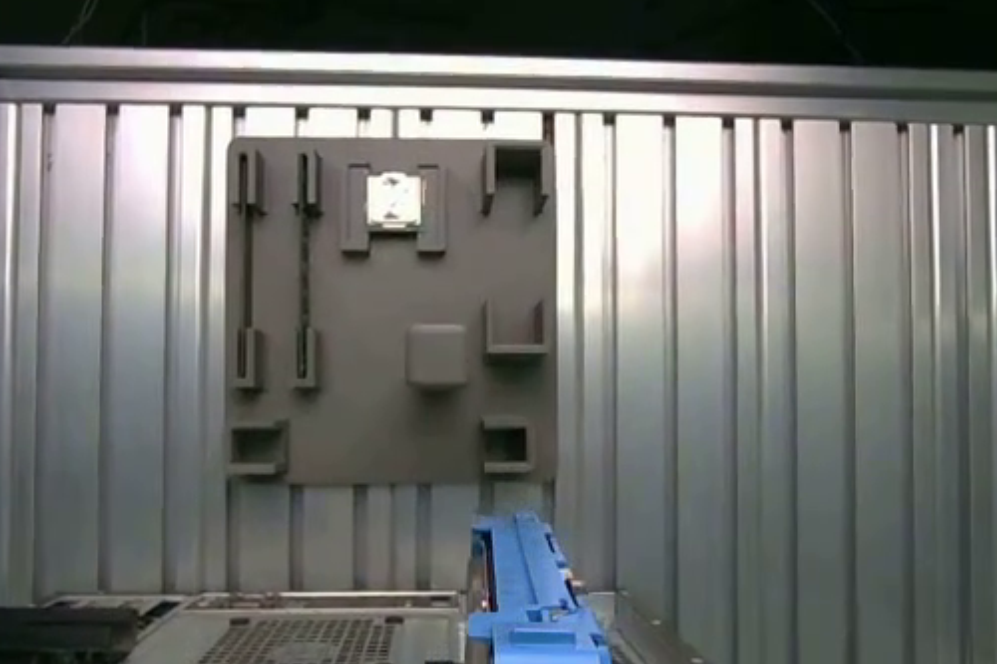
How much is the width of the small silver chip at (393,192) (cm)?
3.3
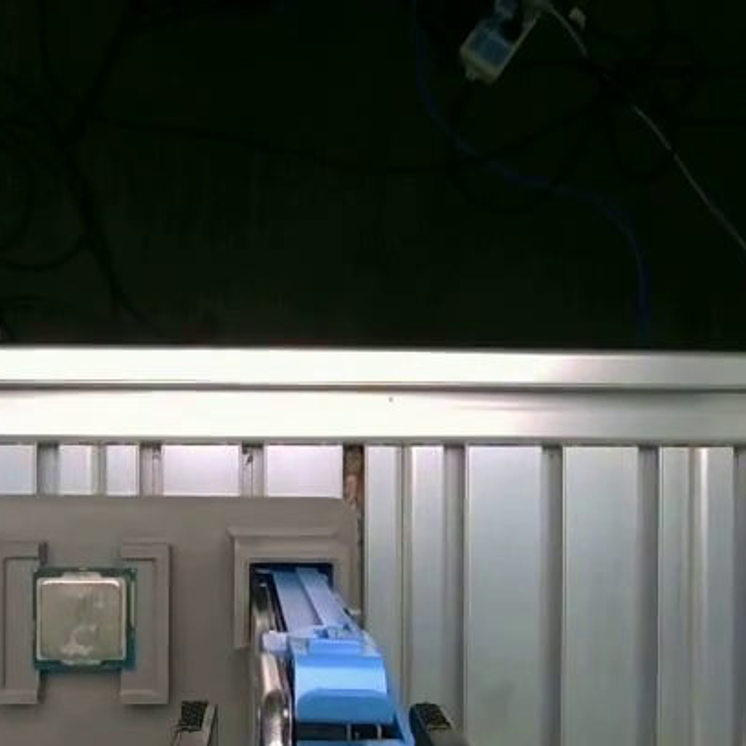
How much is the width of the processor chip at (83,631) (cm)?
3.4
